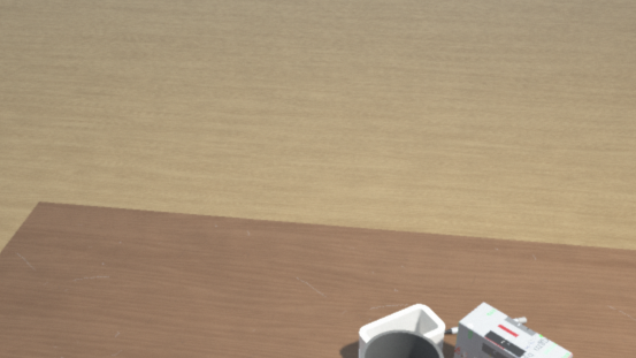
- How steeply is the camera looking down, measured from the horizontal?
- About 33°
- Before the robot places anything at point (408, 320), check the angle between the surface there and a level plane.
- About 90°
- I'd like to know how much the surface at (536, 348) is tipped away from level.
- About 0°
